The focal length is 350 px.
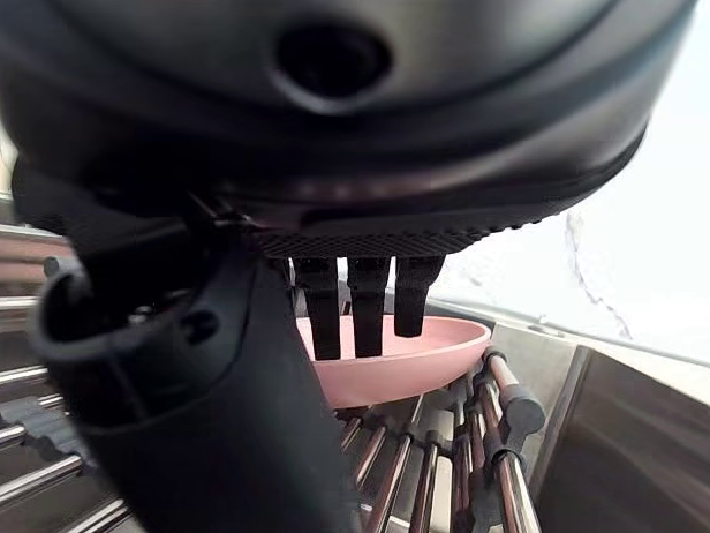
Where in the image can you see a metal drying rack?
(450, 479)

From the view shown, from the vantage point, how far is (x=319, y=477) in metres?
0.064

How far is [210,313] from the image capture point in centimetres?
5.1

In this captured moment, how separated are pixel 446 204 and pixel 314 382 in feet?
0.149

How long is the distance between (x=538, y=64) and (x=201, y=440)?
2.75 inches

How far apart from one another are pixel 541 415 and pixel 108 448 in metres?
0.129

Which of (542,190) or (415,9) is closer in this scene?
(415,9)

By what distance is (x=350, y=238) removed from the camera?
78 mm

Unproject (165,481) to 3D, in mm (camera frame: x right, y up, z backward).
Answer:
(-27, -31, -49)

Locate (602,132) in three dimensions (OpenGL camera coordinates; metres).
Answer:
(0.039, 0.021, -0.056)

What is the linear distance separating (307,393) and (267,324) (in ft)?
0.057

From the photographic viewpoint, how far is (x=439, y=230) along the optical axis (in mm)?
75

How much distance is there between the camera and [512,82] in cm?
4.9

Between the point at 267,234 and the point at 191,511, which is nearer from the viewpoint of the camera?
the point at 191,511

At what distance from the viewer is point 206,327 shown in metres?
0.051

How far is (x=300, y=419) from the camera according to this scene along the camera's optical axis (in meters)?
0.063

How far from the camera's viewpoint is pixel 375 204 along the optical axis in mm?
63
